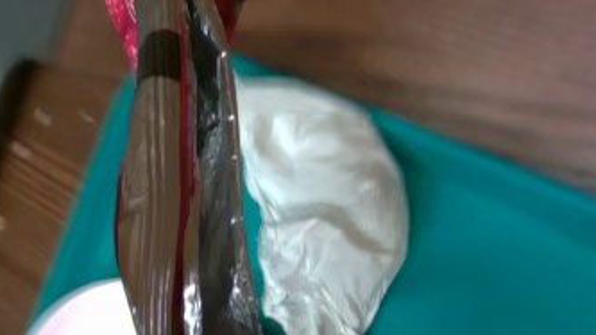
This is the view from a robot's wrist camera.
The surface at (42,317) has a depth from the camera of 11.7 inches.
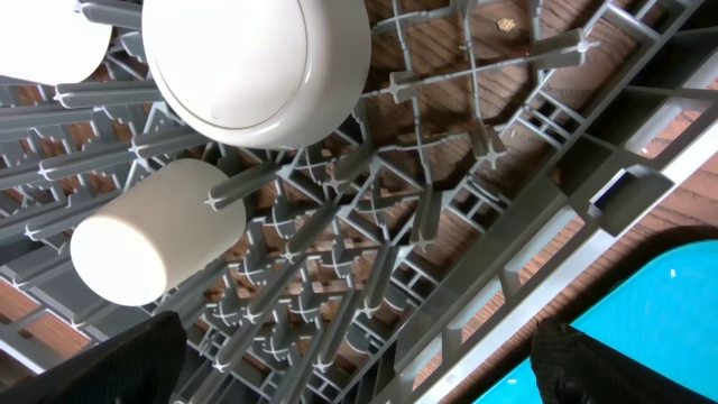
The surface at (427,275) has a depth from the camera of 10.8 inches.
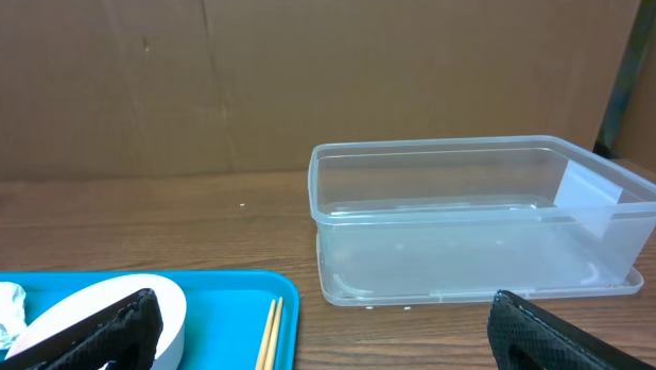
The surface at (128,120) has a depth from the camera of 23.1 inches.
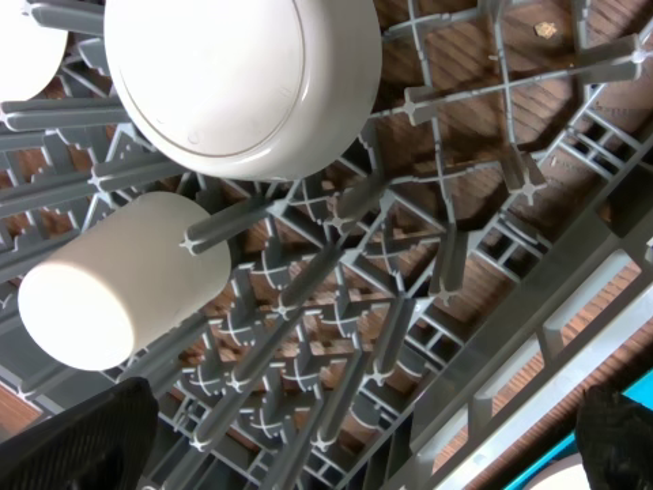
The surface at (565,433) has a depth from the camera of 10.9 inches.
